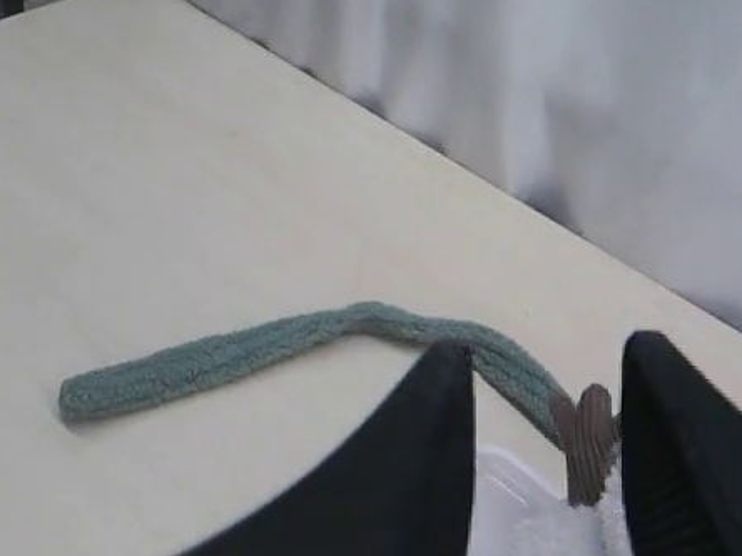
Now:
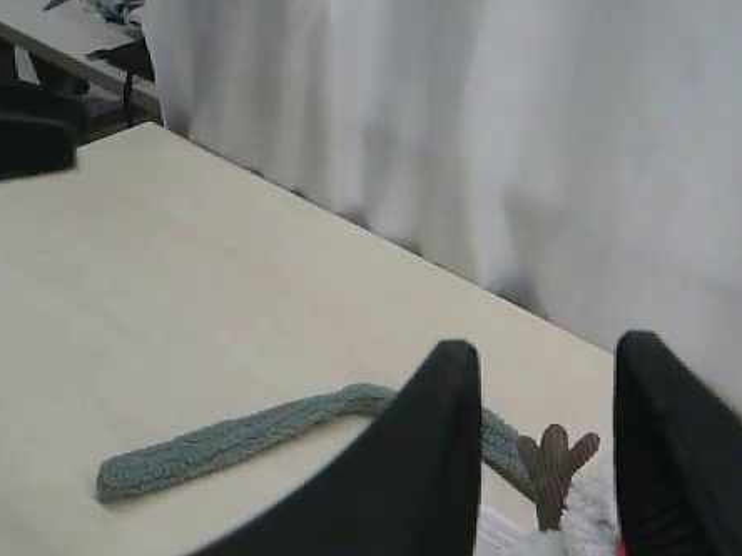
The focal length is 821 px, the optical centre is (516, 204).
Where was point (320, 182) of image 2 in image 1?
[332, 61]
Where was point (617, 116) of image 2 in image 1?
[689, 8]
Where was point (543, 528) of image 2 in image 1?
[574, 502]
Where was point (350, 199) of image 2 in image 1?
[366, 83]
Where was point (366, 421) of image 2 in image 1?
[373, 343]
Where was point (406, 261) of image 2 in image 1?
[427, 160]
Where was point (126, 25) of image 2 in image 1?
out of view
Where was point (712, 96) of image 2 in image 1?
out of view
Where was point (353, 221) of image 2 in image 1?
[369, 108]
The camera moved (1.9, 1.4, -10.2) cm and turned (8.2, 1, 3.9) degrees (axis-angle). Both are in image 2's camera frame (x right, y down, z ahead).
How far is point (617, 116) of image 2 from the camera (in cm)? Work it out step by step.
Match in image 1: (689, 8)
Lens distortion: small
Corrected for the turn = (689, 8) rotated by (-8.2, -1, -3.9) degrees = (661, 119)
Shift in x = 661 - 617 = 44 px
Pixels from centre = 661 - 516 = 145 px
Depth = (focal length × move right - pixels from centre × move ahead) / shift = (821 × 1.9 - 145 × (-10.2)) / 44 = (1559.9 - (-1479)) / 44 = 3038.9 / 44 = 69.1 cm
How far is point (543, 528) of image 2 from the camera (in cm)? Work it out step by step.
Match in image 1: (574, 502)
Lens distortion: small
Corrected for the turn = (574, 502) rotated by (-8.2, -1, -3.9) degrees = (589, 638)
Shift in y = 638 - 528 = 110 px
Pixels from centre = 638 - 204 = 434 px
Depth = (focal length × move down - pixels from centre × move ahead) / shift = (821 × 1.4 - 434 × (-10.2)) / 110 = (1149.4 - (-4426.8)) / 110 = 5576.2 / 110 = 50.7 cm
